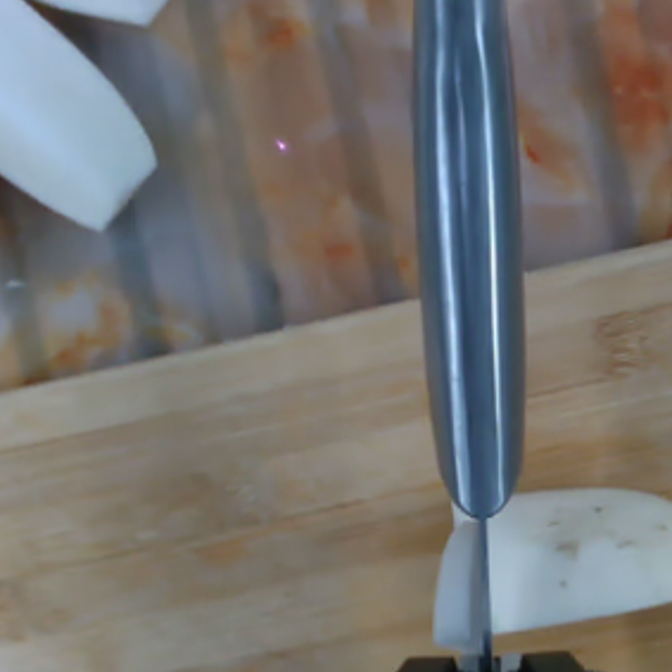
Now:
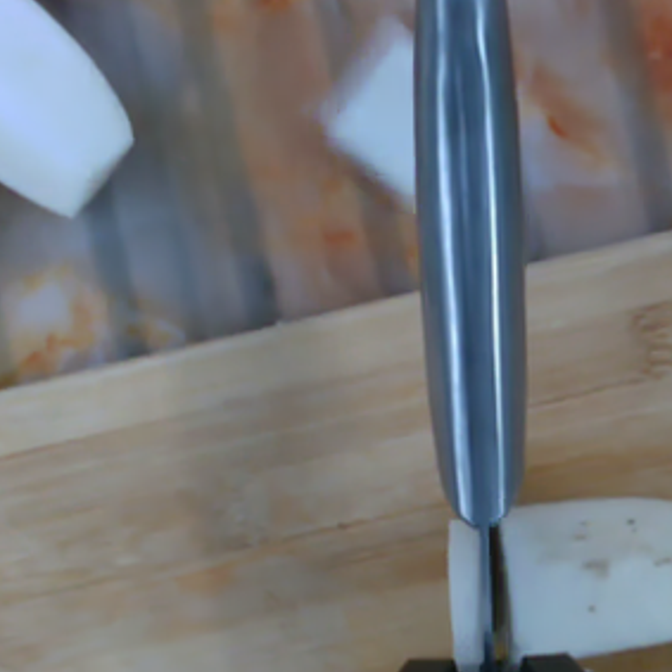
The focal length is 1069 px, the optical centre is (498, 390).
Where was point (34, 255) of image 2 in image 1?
[65, 263]
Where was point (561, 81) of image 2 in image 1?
[536, 113]
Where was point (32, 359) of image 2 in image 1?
[63, 356]
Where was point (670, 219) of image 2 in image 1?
[632, 237]
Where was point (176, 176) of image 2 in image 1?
[192, 193]
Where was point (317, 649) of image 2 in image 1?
[318, 613]
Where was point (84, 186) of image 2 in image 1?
[111, 202]
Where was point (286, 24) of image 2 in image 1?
[290, 58]
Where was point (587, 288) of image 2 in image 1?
[557, 298]
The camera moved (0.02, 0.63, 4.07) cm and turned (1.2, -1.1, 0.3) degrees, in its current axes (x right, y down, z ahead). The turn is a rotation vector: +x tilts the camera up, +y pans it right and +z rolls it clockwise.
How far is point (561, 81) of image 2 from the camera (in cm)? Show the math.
Same point in image 1: (536, 113)
Lens distortion: small
With the camera's turn undone = (536, 113) rotated by (-1.2, 1.1, -0.3) degrees = (555, 136)
Shift in y = 136 - 81 = 55 px
Pixels from centre = 136 - 390 = -254 px
Depth = (focal length · move down - pixels from centre · move ahead) / shift = (1069 · 0.63 - (-254) · 4.07) / 55 = (673.47 - (-1033.78)) / 55 = 1707.25 / 55 = 31.0 cm
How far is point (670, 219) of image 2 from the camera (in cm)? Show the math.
Same point in image 1: (632, 237)
Lens distortion: small
With the camera's turn undone = (632, 237) rotated by (-1.2, 1.1, -0.3) degrees = (652, 259)
Shift in y = 259 - 219 = 40 px
Pixels from centre = 259 - 390 = -131 px
Depth = (focal length · move down - pixels from centre · move ahead) / shift = (1069 · 0.63 - (-131) · 4.07) / 40 = (673.47 - (-533.17)) / 40 = 1206.64 / 40 = 30.2 cm
